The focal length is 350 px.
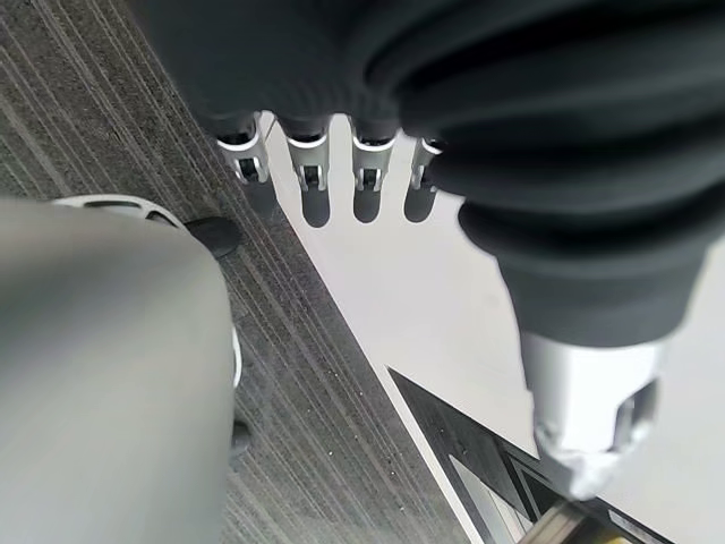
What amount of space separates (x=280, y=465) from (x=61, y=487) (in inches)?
26.19

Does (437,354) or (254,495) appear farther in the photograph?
(254,495)

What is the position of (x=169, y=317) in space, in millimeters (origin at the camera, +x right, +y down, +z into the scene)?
(-88, 12, 156)

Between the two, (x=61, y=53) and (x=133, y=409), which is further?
(x=61, y=53)

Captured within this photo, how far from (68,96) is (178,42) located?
0.639 metres

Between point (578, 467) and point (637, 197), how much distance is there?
5.1cm

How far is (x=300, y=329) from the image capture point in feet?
2.213

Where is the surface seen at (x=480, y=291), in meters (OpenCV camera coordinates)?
(0.080, 0.001, 0.254)

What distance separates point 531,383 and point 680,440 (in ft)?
0.550

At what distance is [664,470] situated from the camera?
19.1 cm

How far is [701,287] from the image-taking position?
12.7 centimetres

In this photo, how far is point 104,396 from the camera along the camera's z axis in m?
0.116

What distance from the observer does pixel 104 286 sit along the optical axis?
13.2 cm

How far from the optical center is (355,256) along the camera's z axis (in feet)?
1.459

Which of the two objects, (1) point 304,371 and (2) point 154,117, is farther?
(1) point 304,371

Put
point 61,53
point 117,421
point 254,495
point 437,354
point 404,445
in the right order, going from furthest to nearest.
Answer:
point 404,445 → point 254,495 → point 61,53 → point 437,354 → point 117,421

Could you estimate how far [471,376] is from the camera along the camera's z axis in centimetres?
34.6

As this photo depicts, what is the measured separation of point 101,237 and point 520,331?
0.171 metres

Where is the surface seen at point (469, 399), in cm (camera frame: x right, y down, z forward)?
(10.8, 11.8, 38.2)

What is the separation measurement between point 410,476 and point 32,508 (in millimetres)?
826

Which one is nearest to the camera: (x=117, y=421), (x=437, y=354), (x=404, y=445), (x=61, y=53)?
(x=117, y=421)

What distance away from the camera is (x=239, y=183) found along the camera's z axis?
60.4 centimetres

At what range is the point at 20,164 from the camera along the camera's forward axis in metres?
0.495
